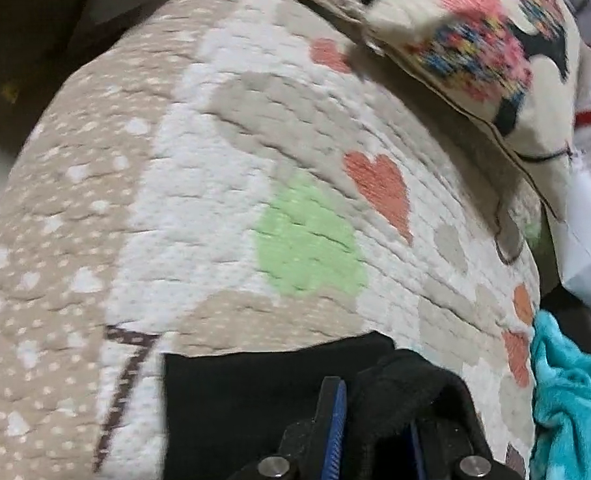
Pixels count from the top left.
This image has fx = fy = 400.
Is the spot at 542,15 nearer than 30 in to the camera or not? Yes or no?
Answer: Yes.
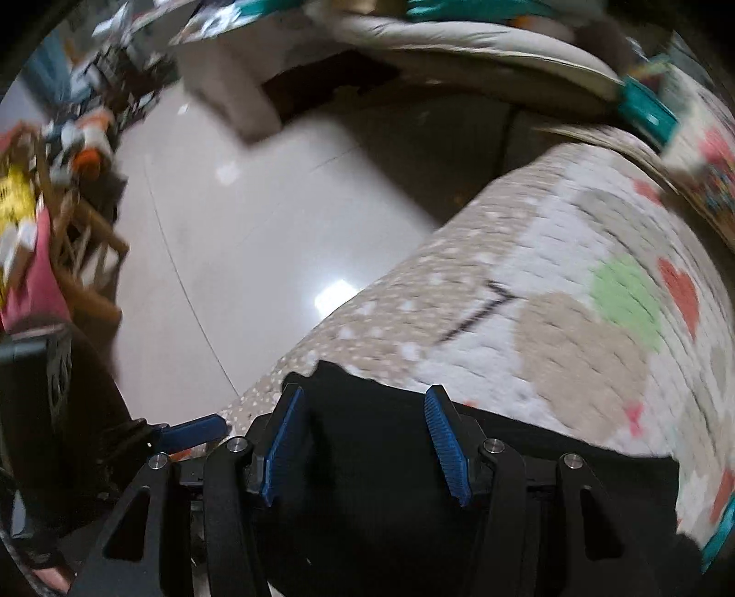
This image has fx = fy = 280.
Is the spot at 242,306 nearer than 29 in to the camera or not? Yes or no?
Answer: Yes.
